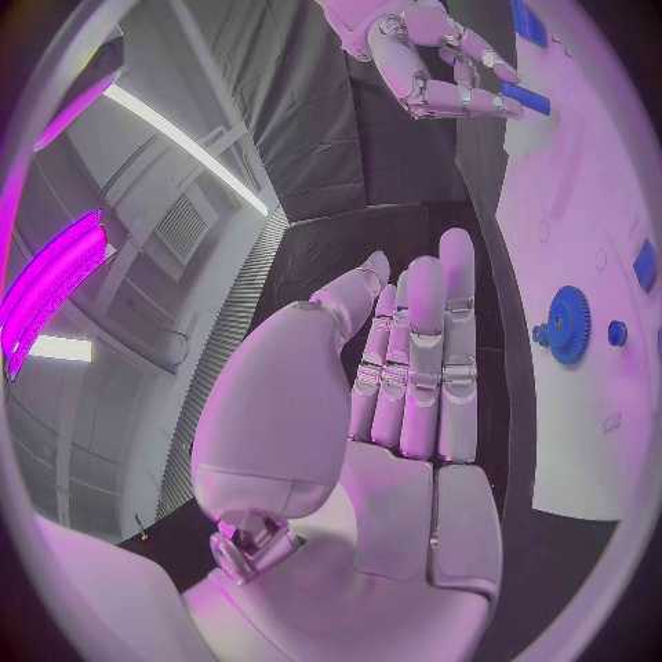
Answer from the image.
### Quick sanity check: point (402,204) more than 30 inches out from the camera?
yes

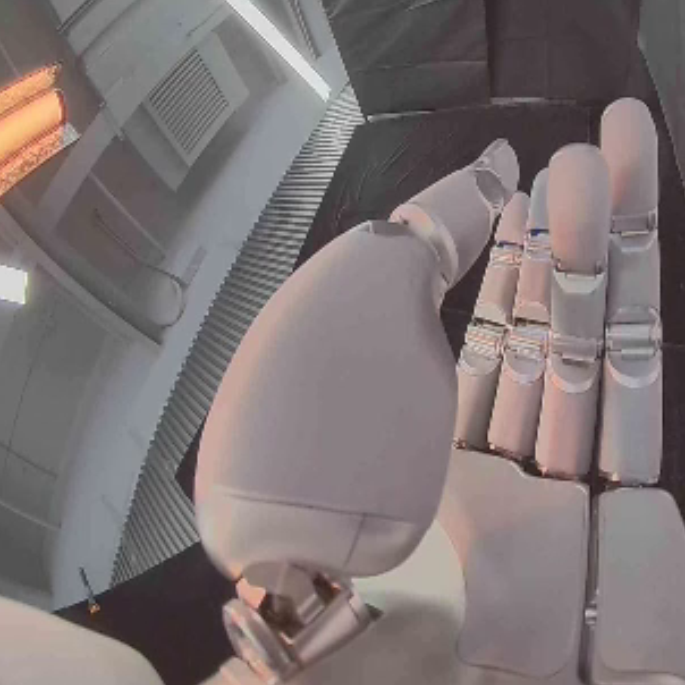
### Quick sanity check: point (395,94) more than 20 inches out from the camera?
yes

